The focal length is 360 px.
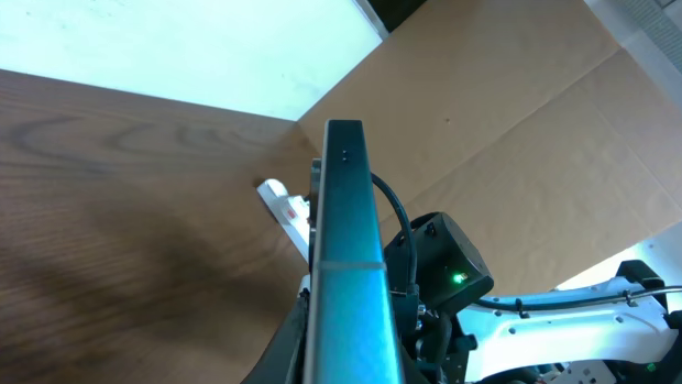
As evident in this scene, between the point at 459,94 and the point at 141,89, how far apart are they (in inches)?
29.99

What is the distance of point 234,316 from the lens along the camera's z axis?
472 millimetres

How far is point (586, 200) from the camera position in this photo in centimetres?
89.1

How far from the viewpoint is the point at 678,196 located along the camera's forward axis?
2.712ft

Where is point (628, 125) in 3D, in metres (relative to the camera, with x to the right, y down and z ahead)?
(0.699, -0.160, 0.848)

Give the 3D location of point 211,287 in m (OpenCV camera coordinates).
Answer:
(-0.169, 0.126, 0.470)

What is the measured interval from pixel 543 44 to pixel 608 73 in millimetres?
166

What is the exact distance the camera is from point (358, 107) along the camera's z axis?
108.3cm

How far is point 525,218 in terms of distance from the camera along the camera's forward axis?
943 mm

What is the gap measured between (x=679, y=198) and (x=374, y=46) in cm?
85.8

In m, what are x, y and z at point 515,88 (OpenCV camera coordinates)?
(0.456, -0.270, 0.922)

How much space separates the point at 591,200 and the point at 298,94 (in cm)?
81.9

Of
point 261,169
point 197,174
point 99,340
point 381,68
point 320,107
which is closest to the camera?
point 99,340

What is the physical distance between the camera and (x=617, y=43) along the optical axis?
837 millimetres

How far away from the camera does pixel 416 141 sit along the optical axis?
3.366 feet

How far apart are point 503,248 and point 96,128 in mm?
943

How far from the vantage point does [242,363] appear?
0.435m

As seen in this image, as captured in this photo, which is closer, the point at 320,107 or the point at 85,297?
the point at 85,297

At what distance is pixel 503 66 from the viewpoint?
36.44 inches

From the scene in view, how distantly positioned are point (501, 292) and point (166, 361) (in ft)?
2.867

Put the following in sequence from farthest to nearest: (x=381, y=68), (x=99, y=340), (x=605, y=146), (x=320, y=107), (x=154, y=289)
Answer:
(x=320, y=107)
(x=381, y=68)
(x=605, y=146)
(x=154, y=289)
(x=99, y=340)

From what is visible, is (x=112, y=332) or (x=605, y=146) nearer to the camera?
(x=112, y=332)

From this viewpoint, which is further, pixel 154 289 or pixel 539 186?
pixel 539 186
